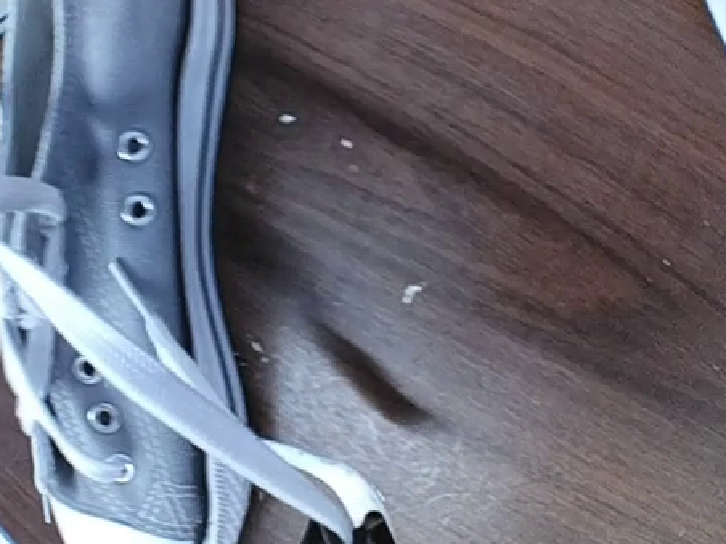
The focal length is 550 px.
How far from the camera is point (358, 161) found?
16.2 centimetres

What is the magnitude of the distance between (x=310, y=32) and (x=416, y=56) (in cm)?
3.6

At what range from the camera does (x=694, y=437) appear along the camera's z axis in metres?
0.14

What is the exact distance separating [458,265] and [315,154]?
55 millimetres

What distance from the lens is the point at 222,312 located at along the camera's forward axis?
7.13 inches

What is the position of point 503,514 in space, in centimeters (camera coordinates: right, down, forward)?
(4.6, 7.9, 16.2)

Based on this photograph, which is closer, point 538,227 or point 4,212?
point 4,212

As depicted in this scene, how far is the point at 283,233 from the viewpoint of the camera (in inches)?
6.76

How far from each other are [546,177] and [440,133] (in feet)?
0.11

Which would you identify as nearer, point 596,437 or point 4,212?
point 4,212

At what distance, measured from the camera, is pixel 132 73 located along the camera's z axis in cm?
13.3

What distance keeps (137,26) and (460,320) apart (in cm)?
12.6

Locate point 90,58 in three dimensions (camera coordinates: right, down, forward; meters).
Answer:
(-0.073, -0.057, 0.126)

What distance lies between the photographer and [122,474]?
145 mm

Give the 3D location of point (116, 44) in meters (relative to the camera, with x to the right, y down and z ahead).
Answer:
(-0.067, -0.062, 0.129)

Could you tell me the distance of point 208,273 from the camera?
17.0 centimetres

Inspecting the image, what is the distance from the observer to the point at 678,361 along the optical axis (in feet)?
0.47

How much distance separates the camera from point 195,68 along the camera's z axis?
14.9 centimetres

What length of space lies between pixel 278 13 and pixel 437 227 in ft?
0.29
